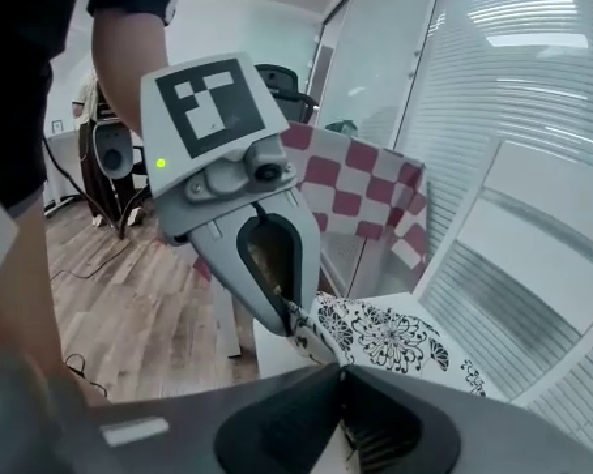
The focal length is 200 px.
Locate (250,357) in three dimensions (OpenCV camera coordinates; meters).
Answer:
(-0.193, 0.446, 0.672)

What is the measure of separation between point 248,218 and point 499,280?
51.9 cm

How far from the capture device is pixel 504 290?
0.896 ft

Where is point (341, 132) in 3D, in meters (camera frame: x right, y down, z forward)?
(0.167, -0.428, 0.748)

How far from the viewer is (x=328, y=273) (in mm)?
1164

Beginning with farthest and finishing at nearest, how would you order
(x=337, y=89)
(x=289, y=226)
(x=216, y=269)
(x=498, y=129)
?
(x=337, y=89), (x=498, y=129), (x=289, y=226), (x=216, y=269)

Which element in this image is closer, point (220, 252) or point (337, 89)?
point (220, 252)

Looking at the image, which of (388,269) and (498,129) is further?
(388,269)

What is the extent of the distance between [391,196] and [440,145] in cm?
22.5

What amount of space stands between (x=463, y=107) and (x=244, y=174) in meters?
0.628

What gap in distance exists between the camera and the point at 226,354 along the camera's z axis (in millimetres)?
668

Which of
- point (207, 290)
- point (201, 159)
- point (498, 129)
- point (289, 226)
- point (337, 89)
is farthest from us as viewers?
point (337, 89)

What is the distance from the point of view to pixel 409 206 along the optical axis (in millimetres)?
519

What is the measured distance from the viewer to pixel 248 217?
0.462 ft

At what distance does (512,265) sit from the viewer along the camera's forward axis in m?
0.216

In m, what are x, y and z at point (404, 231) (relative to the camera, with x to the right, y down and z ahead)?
(0.318, -0.022, 0.528)

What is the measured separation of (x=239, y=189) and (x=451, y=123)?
62.8 cm

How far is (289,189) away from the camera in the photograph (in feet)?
0.520

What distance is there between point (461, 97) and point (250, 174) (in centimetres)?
64.7

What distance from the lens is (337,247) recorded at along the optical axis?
3.469 feet

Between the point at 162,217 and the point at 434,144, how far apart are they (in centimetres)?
67.8

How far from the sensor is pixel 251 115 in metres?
0.120

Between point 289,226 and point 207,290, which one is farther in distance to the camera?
point 207,290
